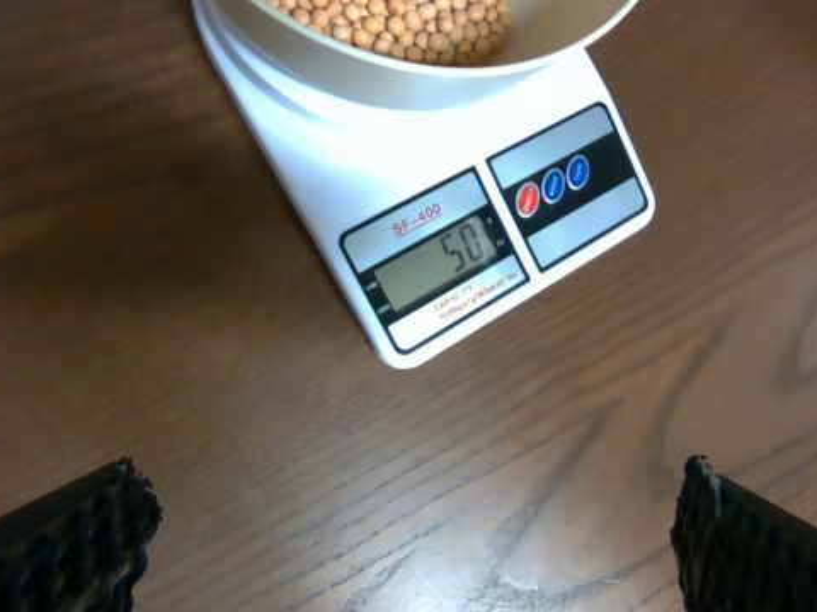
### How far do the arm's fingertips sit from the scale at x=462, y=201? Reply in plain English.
Measured at the fingertips, my distance to the scale at x=462, y=201 is 158 mm.

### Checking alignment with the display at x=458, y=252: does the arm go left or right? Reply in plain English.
With respect to the fingers, the display at x=458, y=252 is located on the right.

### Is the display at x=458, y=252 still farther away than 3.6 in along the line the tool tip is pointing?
Yes

